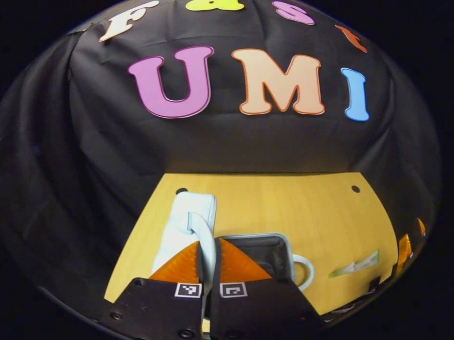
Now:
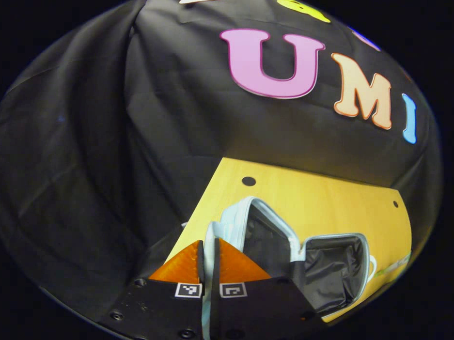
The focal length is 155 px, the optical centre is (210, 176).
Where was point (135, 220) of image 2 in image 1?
[107, 235]
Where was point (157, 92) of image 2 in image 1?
[98, 129]
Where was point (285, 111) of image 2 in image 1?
[196, 125]
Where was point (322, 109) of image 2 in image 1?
[229, 115]
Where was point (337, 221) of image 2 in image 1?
[265, 218]
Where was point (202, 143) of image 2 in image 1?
[143, 165]
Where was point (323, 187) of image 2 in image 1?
[252, 186]
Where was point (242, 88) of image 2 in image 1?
[155, 115]
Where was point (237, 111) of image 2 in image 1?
[158, 134]
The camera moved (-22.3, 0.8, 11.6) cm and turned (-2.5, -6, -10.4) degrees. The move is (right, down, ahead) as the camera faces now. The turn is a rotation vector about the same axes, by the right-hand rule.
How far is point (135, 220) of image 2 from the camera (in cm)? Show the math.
Match in image 1: (107, 235)
Lens distortion: too large to triangulate
Depth ~ 66.8 cm
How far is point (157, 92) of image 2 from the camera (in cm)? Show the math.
Match in image 1: (98, 129)
Lens distortion: too large to triangulate
Depth ~ 53.3 cm
